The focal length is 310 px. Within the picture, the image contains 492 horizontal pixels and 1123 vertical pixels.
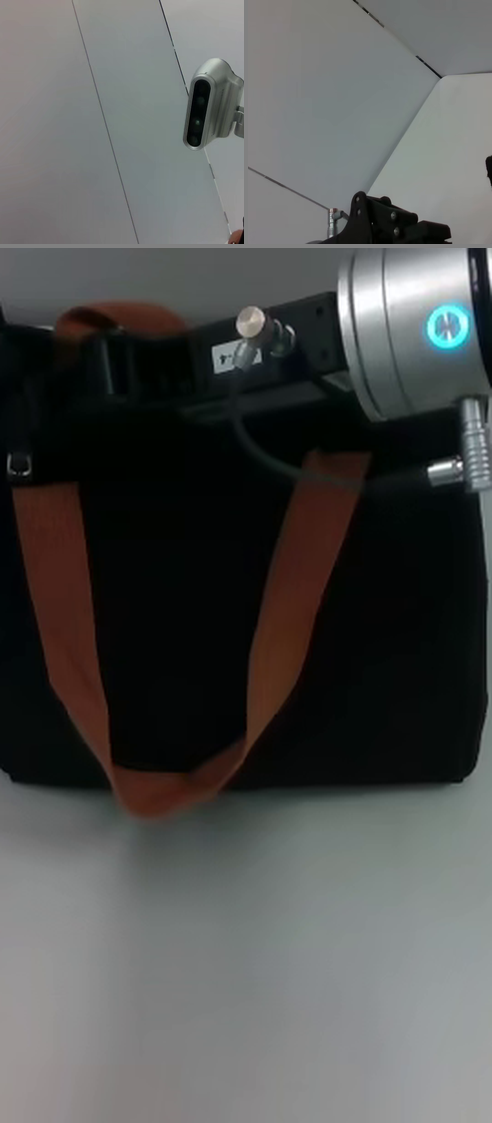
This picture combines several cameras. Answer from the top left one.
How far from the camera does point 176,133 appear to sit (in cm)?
85.1

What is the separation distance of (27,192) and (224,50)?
61.4 cm

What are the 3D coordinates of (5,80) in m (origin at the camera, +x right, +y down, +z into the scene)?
(-0.191, -0.068, 0.512)

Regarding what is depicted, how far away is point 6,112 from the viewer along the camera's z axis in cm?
50.1

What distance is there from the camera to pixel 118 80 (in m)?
0.723

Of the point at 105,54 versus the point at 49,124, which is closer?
the point at 49,124

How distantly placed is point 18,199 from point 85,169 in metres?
0.147

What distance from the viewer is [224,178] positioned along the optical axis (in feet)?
2.939

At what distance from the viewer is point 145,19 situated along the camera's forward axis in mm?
855

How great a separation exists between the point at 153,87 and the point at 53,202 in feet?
1.373

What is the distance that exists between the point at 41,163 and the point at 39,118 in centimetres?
7.8

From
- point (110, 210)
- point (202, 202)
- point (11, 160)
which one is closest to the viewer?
point (11, 160)

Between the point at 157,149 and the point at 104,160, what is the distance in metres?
0.191

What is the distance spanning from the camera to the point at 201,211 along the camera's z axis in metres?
0.855

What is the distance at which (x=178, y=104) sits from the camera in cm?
88.7

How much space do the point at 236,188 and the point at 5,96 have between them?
67.1 cm

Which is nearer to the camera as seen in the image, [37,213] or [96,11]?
[37,213]

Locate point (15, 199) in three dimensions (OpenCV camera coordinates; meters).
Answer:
(-0.165, 0.120, 0.480)

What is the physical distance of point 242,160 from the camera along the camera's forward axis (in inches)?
33.81

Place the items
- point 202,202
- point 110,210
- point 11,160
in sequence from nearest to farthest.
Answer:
point 11,160 → point 110,210 → point 202,202

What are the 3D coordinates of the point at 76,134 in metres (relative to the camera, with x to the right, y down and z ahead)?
(-0.089, 0.024, 0.596)

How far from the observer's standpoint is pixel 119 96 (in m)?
0.714

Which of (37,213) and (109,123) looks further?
(109,123)
